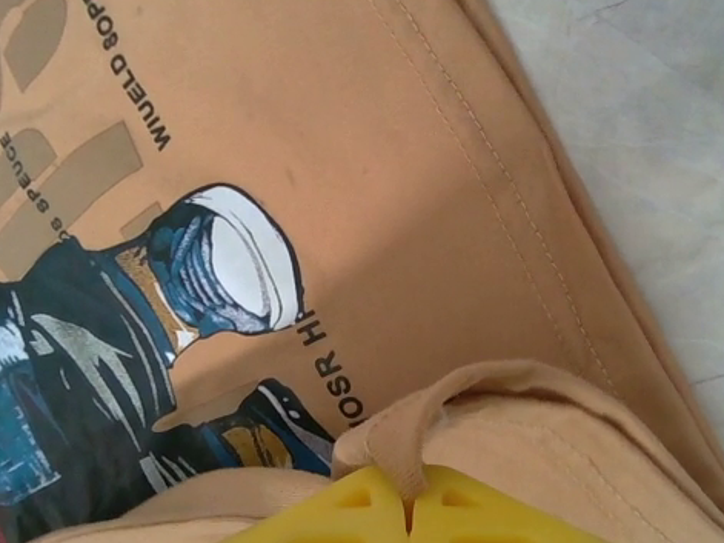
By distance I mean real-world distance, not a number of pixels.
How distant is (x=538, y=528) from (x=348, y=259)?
0.111 m

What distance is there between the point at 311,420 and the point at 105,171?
0.110 m

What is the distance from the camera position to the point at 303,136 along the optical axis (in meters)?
0.170

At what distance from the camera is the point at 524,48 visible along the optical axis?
0.450 ft

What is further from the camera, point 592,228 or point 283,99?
point 283,99

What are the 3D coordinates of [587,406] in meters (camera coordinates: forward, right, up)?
(0.135, 0.052, -0.031)

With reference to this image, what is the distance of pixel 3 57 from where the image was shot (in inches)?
8.73

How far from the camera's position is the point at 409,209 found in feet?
0.524

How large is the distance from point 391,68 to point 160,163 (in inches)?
3.38

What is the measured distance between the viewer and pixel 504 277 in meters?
0.151

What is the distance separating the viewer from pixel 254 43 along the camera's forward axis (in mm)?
171

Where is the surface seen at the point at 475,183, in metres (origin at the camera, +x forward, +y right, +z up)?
(0.150, 0.029, 0.022)

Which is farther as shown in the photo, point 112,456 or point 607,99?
point 112,456

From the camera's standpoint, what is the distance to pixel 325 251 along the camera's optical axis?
0.575 ft

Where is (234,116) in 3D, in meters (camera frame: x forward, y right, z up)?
(0.180, -0.037, 0.046)

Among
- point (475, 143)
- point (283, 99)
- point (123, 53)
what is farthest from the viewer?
point (123, 53)

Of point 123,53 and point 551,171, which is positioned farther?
point 123,53

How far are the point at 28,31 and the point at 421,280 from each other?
163 millimetres

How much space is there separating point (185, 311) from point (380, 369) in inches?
2.74

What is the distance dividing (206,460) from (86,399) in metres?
0.061

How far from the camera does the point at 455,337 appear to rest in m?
0.162

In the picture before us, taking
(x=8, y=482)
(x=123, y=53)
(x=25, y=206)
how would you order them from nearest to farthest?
(x=123, y=53) → (x=25, y=206) → (x=8, y=482)

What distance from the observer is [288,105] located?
0.170 metres
